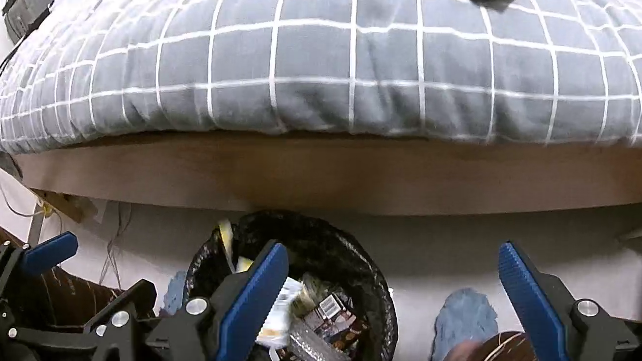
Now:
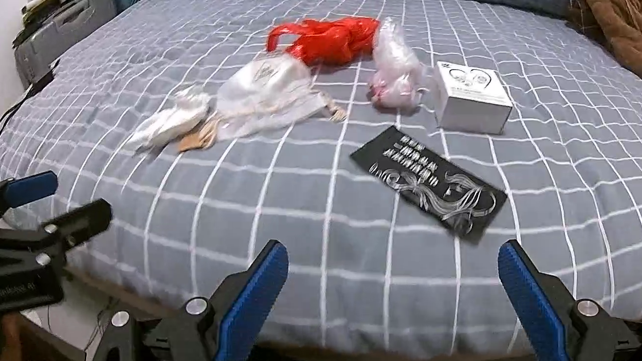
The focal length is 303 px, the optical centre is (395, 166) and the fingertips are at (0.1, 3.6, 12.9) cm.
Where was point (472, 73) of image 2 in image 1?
out of view
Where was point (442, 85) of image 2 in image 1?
out of view
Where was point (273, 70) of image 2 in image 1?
out of view
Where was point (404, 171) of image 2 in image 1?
out of view
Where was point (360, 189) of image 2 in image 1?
out of view
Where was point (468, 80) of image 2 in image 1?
out of view
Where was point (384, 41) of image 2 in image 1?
out of view
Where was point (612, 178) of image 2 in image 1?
[620, 6]
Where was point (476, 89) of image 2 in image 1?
out of view
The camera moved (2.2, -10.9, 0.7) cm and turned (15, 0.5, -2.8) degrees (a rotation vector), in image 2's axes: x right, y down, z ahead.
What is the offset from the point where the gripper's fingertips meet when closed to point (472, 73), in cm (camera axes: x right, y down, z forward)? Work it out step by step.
Match in image 1: out of view, so can't triangulate
Estimated depth ≈ 31.4 cm
Right of the camera ≈ 8.4 cm
Down from the camera ≈ -10.2 cm
Offset = (right, down, depth) − fingertips = (8.4, -10.2, 31.4) − (0.1, 3.6, 12.9) = (8.3, -13.8, 18.5) cm
Between the fingers? no
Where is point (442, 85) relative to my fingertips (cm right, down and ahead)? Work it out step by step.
Match in image 1: out of view, so can't triangulate
Estimated depth ≈ 29.1 cm
Right of the camera ≈ 4.6 cm
Down from the camera ≈ -8.0 cm
Offset = (right, down, depth) − fingertips = (4.6, -8.0, 29.1) − (0.1, 3.6, 12.9) = (4.5, -11.6, 16.2) cm
Between the fingers? no
